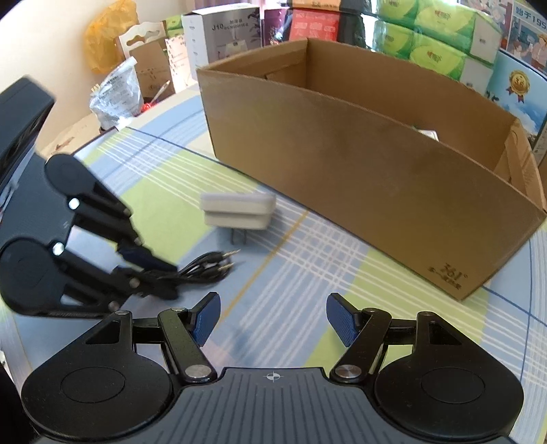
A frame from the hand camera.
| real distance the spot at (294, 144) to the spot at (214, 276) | 13.3 centimetres |
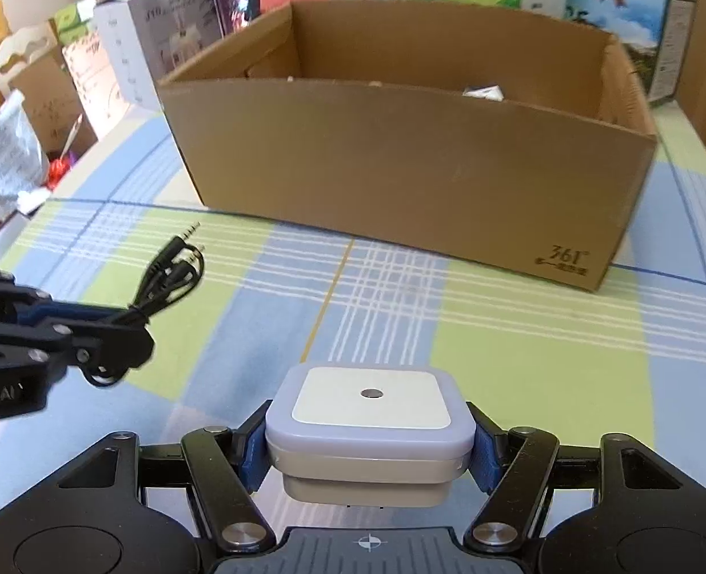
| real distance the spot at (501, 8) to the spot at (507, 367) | 31.7 centimetres |
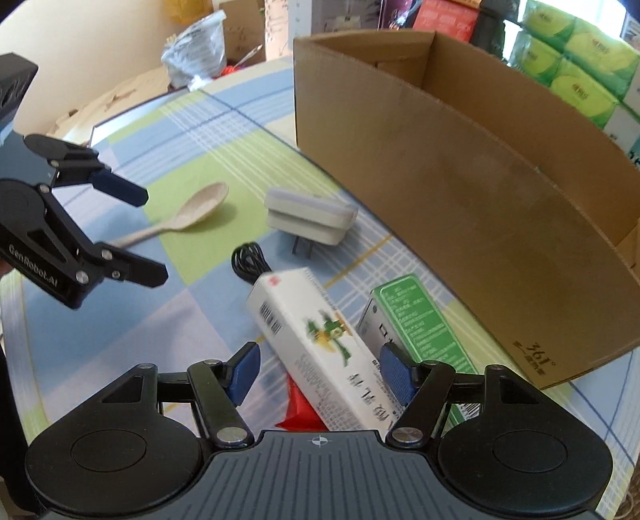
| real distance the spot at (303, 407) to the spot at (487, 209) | 15.3 centimetres |
